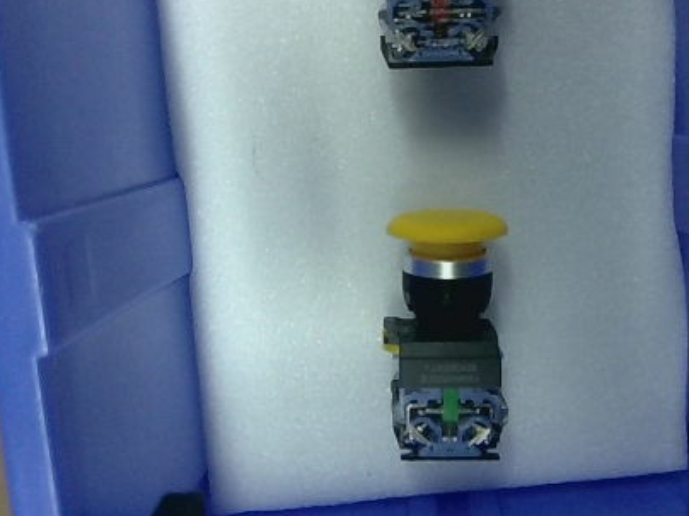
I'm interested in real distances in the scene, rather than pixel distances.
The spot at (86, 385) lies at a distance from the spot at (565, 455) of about 6.5 inches.
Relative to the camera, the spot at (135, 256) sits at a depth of 9.1 inches.
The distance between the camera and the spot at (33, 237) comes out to 6.9 inches.
